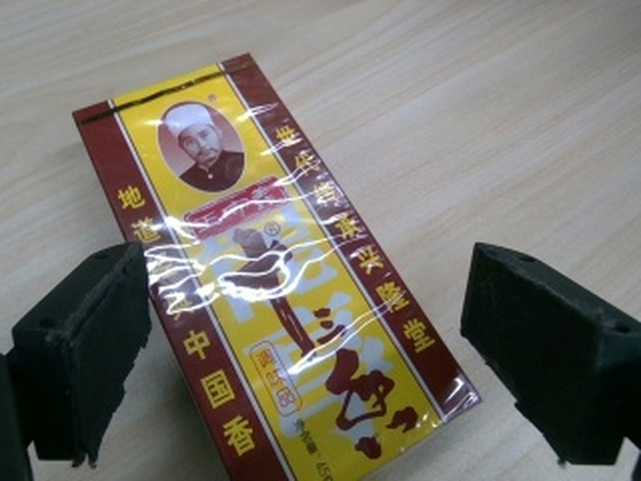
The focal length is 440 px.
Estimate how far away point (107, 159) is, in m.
0.121
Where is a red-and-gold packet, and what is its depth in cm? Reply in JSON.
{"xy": [325, 377], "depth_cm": 10.0}
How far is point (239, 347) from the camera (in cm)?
10.2
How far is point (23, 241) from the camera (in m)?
0.136
